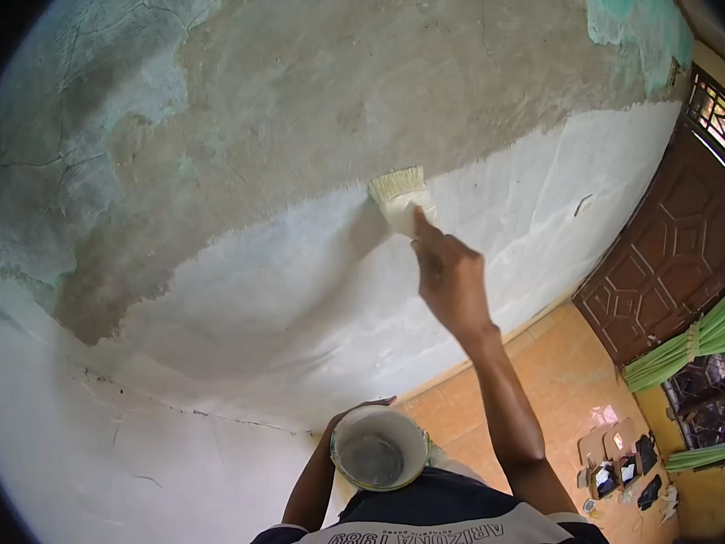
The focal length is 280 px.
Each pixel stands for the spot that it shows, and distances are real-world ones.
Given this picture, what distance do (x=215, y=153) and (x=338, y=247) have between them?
21.9 centimetres

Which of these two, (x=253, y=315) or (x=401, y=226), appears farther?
(x=253, y=315)

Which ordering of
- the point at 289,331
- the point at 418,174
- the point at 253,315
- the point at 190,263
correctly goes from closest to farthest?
the point at 190,263, the point at 418,174, the point at 253,315, the point at 289,331

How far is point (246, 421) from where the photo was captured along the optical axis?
30.72 inches

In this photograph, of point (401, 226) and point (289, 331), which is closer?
point (401, 226)

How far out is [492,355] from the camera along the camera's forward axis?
0.944ft

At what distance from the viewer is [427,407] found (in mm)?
1731

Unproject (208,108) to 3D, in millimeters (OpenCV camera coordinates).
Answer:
(-139, -146, 190)

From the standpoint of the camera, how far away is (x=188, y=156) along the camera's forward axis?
215 mm

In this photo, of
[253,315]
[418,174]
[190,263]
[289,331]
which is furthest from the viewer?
[289,331]

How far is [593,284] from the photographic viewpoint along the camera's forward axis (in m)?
1.561

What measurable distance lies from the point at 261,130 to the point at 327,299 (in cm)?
31.2

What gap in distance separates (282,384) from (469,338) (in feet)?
1.837

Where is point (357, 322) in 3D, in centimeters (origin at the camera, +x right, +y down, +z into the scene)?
(-1.2, 10.8, 59.3)

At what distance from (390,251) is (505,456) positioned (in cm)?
37.2

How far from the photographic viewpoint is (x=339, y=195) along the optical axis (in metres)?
0.330

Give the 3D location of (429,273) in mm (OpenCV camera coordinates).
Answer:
(78, 1, 317)

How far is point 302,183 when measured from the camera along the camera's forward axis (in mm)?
296

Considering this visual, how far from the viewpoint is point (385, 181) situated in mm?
336

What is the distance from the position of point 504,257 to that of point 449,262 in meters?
0.463

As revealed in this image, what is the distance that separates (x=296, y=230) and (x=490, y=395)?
1.043 feet

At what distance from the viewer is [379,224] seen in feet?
1.305

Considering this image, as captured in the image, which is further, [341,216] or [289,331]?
[289,331]
